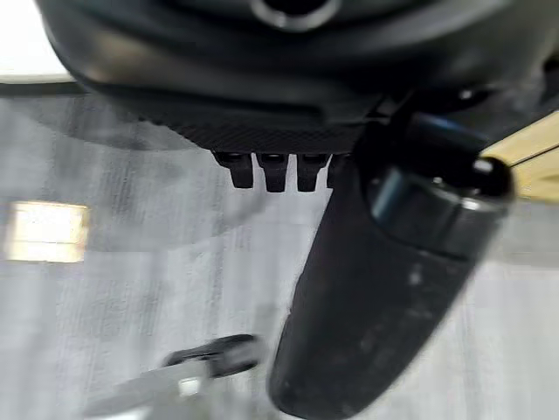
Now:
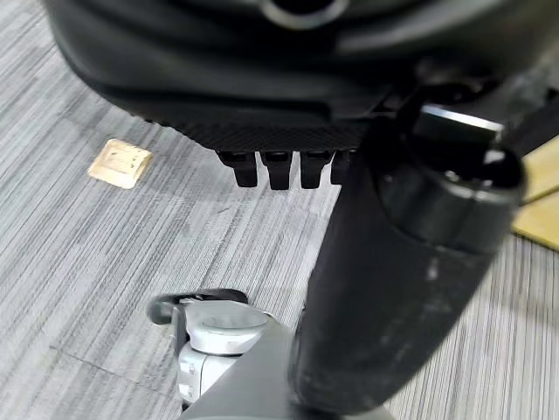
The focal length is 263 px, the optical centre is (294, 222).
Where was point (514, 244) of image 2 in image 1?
hidden
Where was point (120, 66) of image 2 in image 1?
on the gripper
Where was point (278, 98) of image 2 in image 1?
on the gripper
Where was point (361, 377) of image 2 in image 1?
on the gripper
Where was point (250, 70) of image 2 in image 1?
on the gripper
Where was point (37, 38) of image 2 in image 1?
out of view
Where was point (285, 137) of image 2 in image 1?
on the gripper
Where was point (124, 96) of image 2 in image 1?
on the gripper
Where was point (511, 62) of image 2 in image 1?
on the gripper
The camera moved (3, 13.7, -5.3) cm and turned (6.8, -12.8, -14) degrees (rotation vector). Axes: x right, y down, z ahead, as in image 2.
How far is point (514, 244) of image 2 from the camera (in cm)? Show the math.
Same point in image 1: hidden, so can't triangulate
Depth by eye ≈ 73.6 cm
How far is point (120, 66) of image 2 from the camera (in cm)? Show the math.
Same point in image 1: it moves with the camera, so can't triangulate
Depth by eye ≈ 4.7 cm
